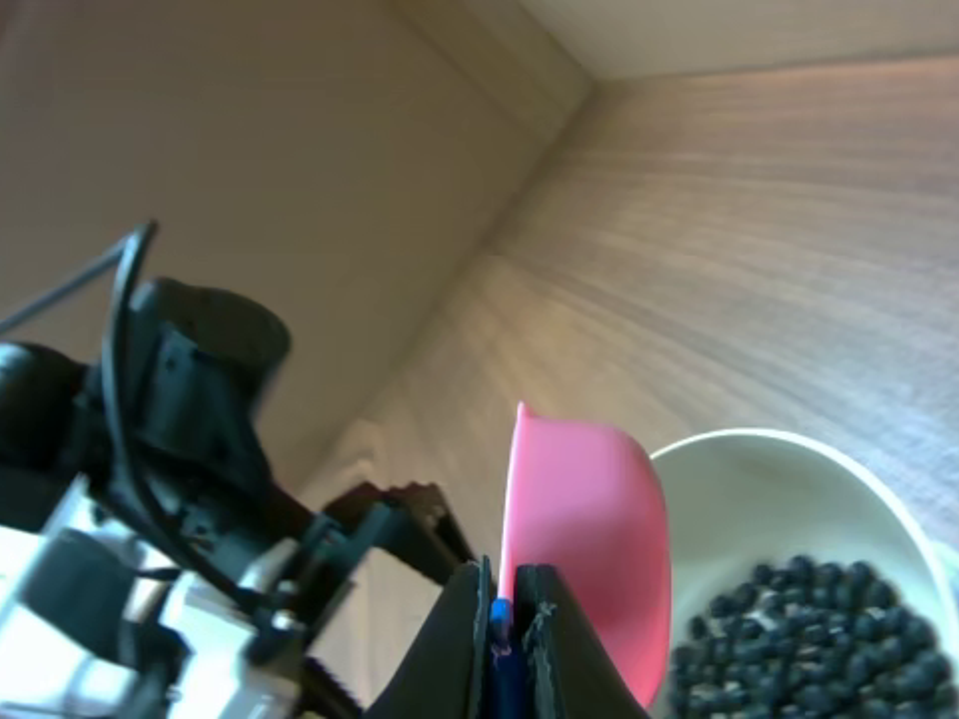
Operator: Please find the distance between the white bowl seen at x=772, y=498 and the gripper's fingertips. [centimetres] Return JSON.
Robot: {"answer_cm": 19.1}
